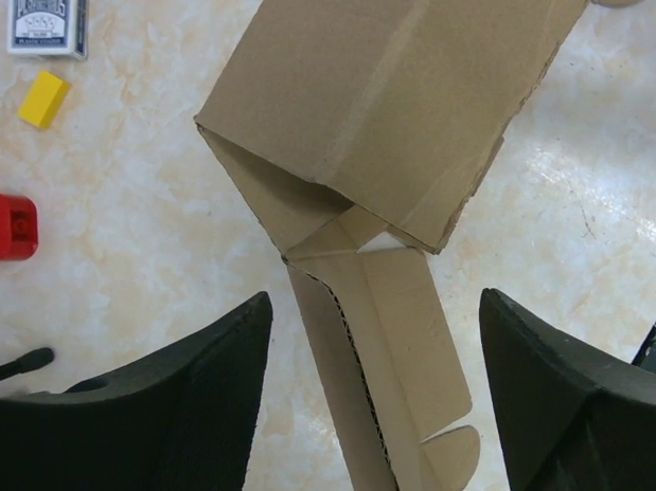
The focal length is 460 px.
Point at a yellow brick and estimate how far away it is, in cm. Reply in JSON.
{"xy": [48, 90], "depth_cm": 42.6}
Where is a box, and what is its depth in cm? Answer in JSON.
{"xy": [48, 8], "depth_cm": 42.0}
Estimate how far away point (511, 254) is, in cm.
41.1
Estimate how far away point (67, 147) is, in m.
0.44
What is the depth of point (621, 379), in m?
0.08
